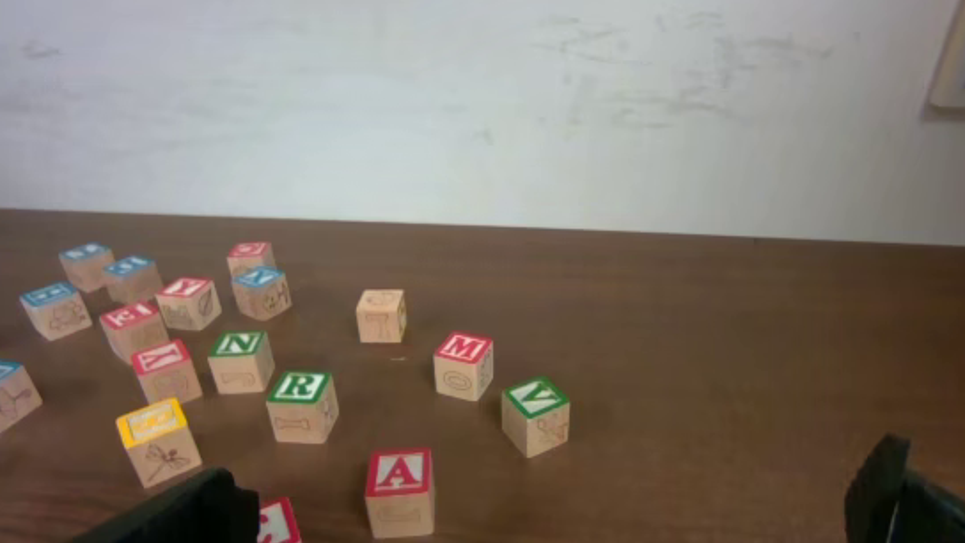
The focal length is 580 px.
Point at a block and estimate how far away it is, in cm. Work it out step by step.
Position in the image: (398, 487)
Endpoints: (400, 451), (400, 536)
Apparent size = 536 - 451 = 85 px
Actual size ≈ 4.1 cm
Distance = focal length * actual size / apparent size = 580 * 4.1 / 85 = 28.0 cm
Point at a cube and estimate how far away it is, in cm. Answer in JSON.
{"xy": [0, 398], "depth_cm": 34.6}
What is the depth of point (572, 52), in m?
0.536
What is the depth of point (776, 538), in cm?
28.7
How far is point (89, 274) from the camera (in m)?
0.495
